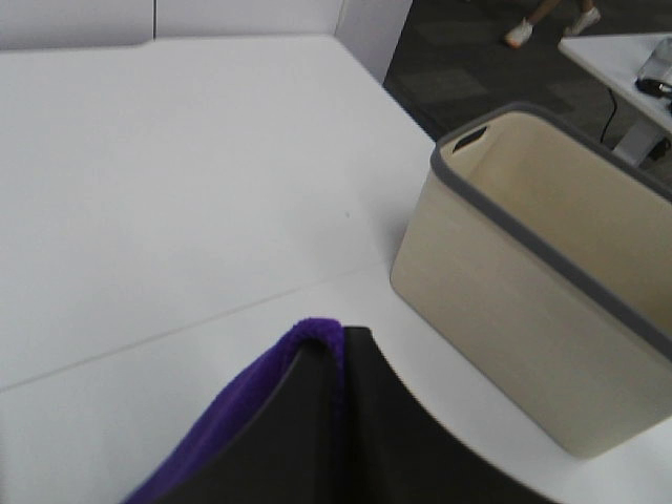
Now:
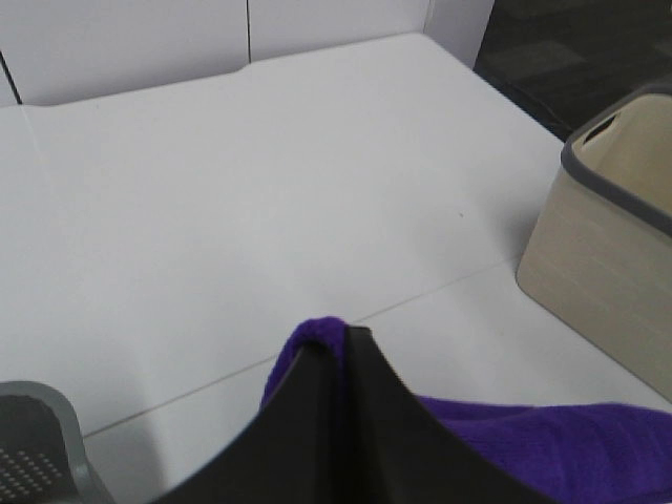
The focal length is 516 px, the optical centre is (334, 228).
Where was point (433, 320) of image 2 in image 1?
[305, 312]
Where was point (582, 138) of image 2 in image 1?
[452, 143]
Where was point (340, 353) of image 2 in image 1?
on the gripper
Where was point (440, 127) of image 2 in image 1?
[337, 130]
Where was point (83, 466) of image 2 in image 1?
out of view
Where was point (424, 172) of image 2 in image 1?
[316, 170]
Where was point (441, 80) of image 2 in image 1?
[344, 86]
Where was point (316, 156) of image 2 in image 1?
[208, 144]
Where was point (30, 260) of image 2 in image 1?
out of view
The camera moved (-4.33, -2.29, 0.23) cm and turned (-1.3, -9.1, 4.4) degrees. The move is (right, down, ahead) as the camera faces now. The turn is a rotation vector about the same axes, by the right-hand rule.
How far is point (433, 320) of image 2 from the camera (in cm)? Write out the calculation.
Same point in image 1: (305, 312)
Lens distortion: small
With the camera's turn undone = (305, 312) rotated by (1.3, 9.1, -4.4) degrees = (393, 299)
Shift in x = 393 - 433 = -40 px
Pixels from centre = 393 - 334 = 59 px
Depth = (focal length · move right - pixels from centre · move ahead) / shift = (516 · (-4.33) - 59 · 0.23) / (-40) = (-2234.28 - 13.57) / (-40) = -2247.85 / (-40) = 56.2 cm
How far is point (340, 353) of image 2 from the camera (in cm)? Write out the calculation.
Same point in image 1: it moves with the camera, so can't triangulate
Depth by eye ≈ 10.3 cm
